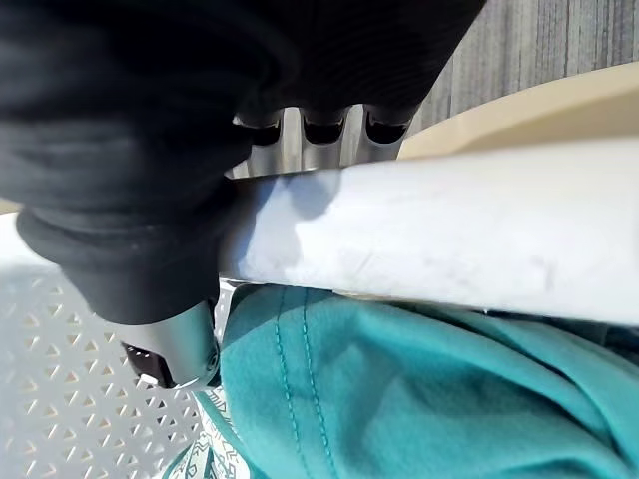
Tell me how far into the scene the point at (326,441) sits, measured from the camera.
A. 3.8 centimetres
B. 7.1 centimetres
B
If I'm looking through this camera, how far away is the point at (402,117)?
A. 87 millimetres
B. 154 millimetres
A
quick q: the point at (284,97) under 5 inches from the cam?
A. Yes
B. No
A
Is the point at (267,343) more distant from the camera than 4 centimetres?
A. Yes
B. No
A
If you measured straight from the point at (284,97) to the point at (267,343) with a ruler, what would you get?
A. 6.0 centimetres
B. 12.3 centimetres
A
